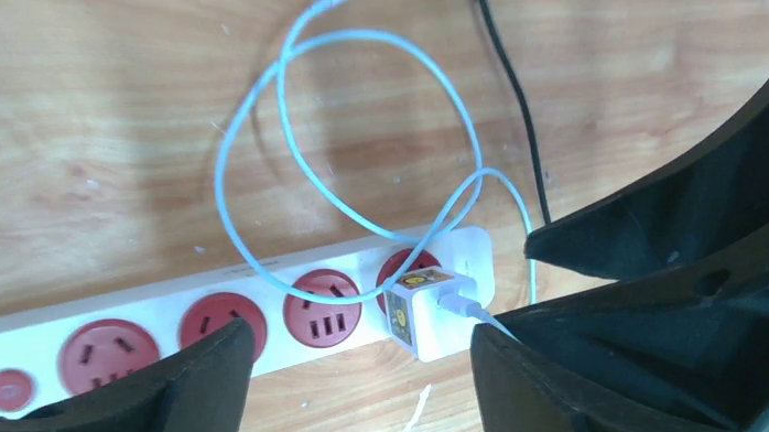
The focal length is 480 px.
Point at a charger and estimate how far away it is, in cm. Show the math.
Position in the image: (436, 311)
Edge pixels: (433, 267), (456, 350)
Size in pixels = √((456 − 433)² + (350 − 267)²) = 86 px
Real size ≈ 3.9 cm
Depth = focal length × real size ÷ size in pixels = 480 × 3.9 ÷ 86 = 21.8 cm
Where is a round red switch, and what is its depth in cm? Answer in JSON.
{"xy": [11, 386], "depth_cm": 17.9}
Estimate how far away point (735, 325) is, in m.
0.124
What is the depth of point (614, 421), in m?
0.074
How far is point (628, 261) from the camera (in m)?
0.198
